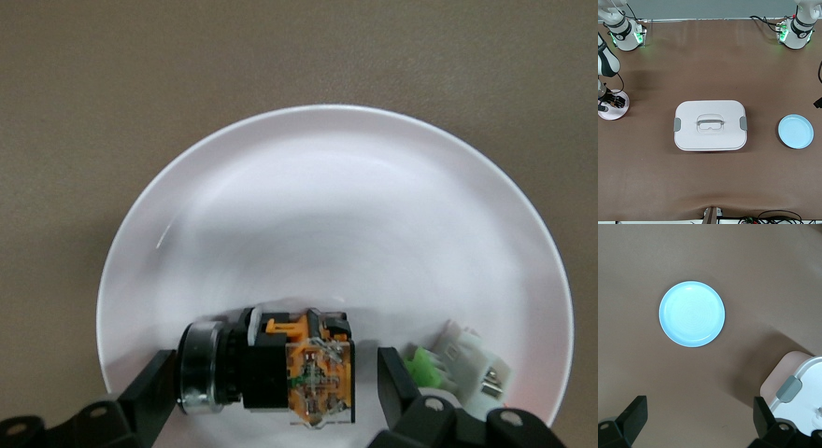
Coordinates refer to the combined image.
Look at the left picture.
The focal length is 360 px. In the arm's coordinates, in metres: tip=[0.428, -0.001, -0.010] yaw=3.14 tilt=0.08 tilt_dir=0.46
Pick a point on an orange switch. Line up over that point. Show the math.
Orange switch: pixel (272, 369)
Spot straight below the gripper: (276, 356)
Gap right in the image ≈ 0.002 m
Gap up in the image ≈ 0.011 m, after correcting for the viewing angle (in raw pixels, the point is below the landing spot)
Image right, in the arm's axes = (cos(yaw), sin(yaw)) = (cos(3.14), sin(3.14)) = (-1.000, 0.002)
Image up, in the arm's axes = (-sin(yaw), cos(yaw)) = (-0.002, -1.000)
Move = gap right × image right + gap up × image up = 0.002 × (-1.000, 0.002) + 0.011 × (-0.002, -1.000) = (-0.002, -0.011) m
Target = tip + move = (0.428, -0.001) + (-0.002, -0.011) = (0.426, -0.012) m
Distance to move = √((-0.002)² + (-0.011)²) = 0.011 m
Lined up before the move (within 0.02 m)? 0.011 < 0.02, so yes
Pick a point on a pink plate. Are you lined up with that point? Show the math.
Pink plate: pixel (335, 204)
Spot straight below the gripper: (276, 356)
Gap right in the image ≈ 0.026 m
Gap up in the image ≈ 0.069 m
Image right, in the arm's axes = (cos(yaw), sin(yaw)) = (cos(3.14), sin(3.14)) = (-1.000, 0.002)
Image up, in the arm's axes = (-sin(yaw), cos(yaw)) = (-0.002, -1.000)
Move = gap right × image right + gap up × image up = 0.026 × (-1.000, 0.002) + 0.069 × (-0.002, -1.000) = (-0.026, -0.069) m
Target = tip + move = (0.428, -0.001) + (-0.026, -0.069) = (0.402, -0.070) m
Distance to move = √((-0.026)² + (-0.069)²) = 0.074 m
Lined up (within 0.02 m)? 0.074 ≥ 0.02, so no
